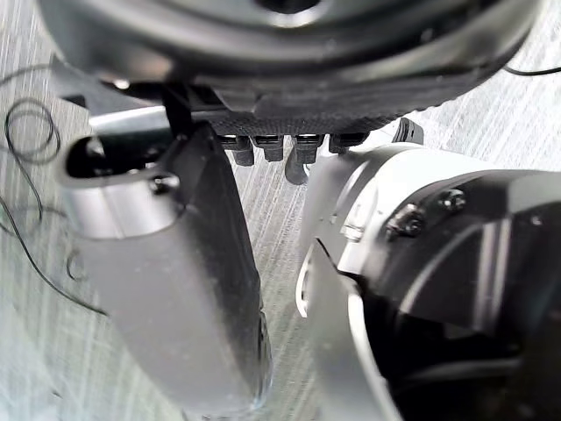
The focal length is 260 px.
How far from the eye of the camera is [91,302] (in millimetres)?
775

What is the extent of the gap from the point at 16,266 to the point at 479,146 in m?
1.250

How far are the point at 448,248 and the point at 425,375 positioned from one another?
0.038 m

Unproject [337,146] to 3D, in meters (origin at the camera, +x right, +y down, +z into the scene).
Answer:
(0.024, -0.030, 0.119)

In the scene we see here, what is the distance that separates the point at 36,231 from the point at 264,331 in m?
0.926

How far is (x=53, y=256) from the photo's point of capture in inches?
29.26

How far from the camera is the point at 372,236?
125 millimetres

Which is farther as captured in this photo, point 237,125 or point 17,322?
point 17,322

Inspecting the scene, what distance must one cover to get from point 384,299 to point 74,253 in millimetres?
886

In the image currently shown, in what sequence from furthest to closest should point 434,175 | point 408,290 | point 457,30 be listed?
point 434,175
point 408,290
point 457,30

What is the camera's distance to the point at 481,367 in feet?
0.221

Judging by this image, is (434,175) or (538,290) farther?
(434,175)

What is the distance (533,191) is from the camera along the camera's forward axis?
0.080 metres

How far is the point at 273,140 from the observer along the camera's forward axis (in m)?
0.114

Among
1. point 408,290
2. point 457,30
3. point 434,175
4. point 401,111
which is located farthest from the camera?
point 434,175

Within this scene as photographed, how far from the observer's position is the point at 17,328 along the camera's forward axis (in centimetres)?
82.2

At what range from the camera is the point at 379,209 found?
5.04 inches

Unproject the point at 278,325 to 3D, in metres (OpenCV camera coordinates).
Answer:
(-0.016, 0.310, 0.747)

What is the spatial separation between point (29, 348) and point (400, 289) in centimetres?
120.2

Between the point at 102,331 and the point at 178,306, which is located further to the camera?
the point at 102,331

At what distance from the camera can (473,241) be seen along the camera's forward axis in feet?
0.261

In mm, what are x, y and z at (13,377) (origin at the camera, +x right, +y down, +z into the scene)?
(-916, 551, 879)

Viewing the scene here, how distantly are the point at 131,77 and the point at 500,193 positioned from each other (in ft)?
0.337
